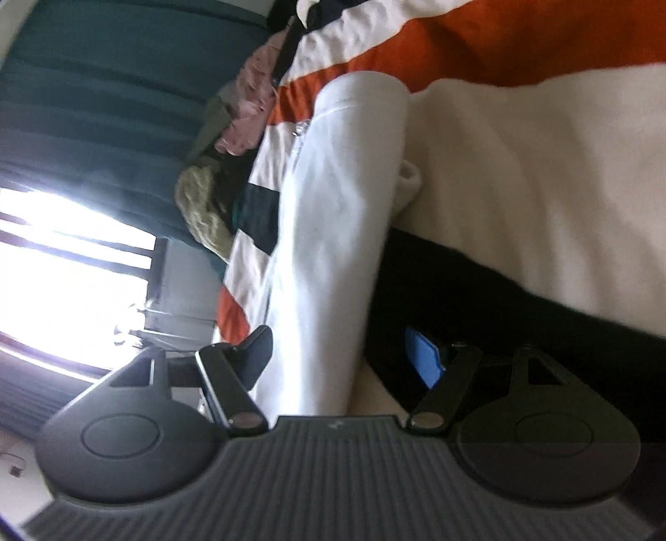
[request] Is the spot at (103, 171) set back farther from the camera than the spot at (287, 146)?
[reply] Yes
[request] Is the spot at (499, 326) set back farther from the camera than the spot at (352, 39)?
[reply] No
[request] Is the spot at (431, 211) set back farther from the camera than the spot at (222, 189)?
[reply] No
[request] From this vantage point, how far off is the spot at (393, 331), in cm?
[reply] About 17.1 centimeters
